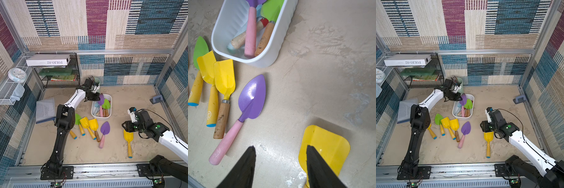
the yellow shovel at <326, 146> left/right of gripper ... Right.
forward distance from the jaw tips along the approach axis to the yellow shovel at <326, 146> ... 6.7 cm.
